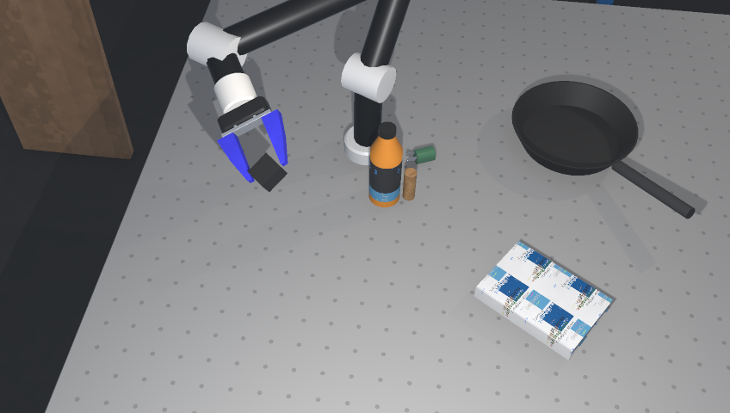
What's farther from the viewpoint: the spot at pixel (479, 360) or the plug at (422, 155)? the plug at (422, 155)
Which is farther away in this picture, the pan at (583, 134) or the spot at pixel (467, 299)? the pan at (583, 134)
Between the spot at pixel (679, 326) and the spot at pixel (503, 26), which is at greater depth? the spot at pixel (503, 26)
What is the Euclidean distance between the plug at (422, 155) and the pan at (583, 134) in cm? 33 cm
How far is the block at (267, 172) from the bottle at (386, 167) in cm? 25 cm
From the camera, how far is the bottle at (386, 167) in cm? 138 cm
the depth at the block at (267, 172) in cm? 122 cm
